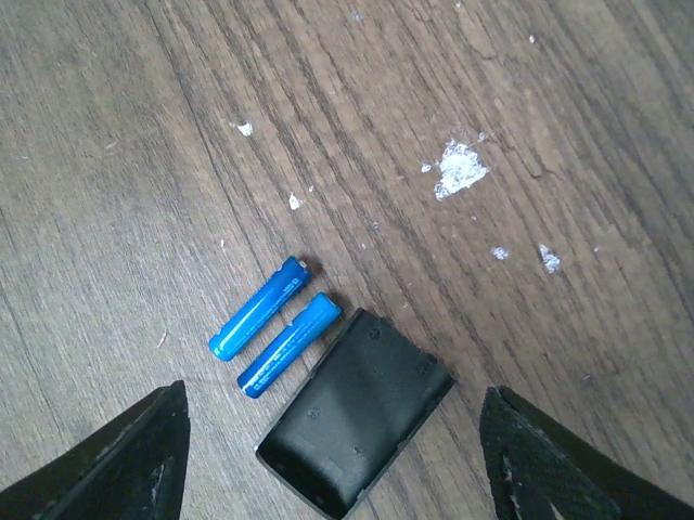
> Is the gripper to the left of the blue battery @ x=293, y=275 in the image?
no
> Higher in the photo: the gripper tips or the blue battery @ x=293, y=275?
the blue battery @ x=293, y=275
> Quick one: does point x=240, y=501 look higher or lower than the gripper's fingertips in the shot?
lower
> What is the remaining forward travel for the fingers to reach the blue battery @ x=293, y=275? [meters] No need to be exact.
0.06 meters
